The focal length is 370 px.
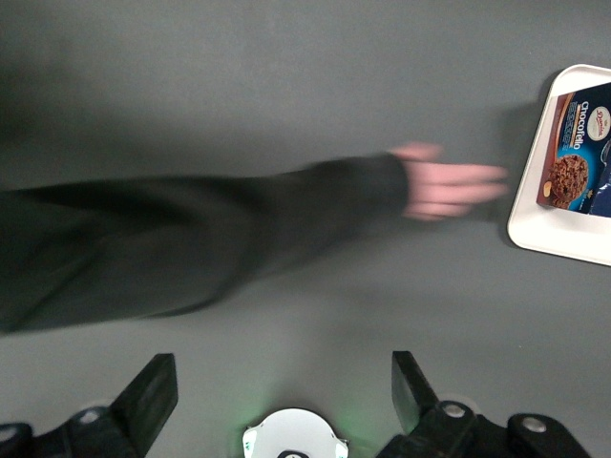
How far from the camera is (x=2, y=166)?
1.868 feet

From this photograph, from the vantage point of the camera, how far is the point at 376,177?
376 mm

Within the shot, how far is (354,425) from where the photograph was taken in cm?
66.5

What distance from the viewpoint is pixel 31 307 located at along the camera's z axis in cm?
23.8

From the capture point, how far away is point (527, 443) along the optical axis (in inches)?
3.49

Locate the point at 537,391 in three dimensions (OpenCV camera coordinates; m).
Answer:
(0.389, 0.268, 0.625)

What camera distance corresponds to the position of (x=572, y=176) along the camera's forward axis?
46.2 centimetres

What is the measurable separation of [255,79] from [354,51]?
0.143 metres

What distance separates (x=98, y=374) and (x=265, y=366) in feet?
0.970

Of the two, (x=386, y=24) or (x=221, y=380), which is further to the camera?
(x=221, y=380)

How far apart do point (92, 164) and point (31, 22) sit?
203mm

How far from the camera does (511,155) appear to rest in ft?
1.723

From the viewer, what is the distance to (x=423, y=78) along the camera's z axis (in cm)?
50.6

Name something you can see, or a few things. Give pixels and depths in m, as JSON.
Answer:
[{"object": "cookie box", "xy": [578, 154], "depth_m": 0.452}, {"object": "tray", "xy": [544, 230], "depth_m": 0.550}]

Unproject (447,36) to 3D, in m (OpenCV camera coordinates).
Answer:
(0.186, -0.264, 0.491)

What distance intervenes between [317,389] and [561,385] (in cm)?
41.3

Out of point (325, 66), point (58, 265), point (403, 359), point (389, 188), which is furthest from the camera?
point (325, 66)

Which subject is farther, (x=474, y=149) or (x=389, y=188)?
(x=474, y=149)
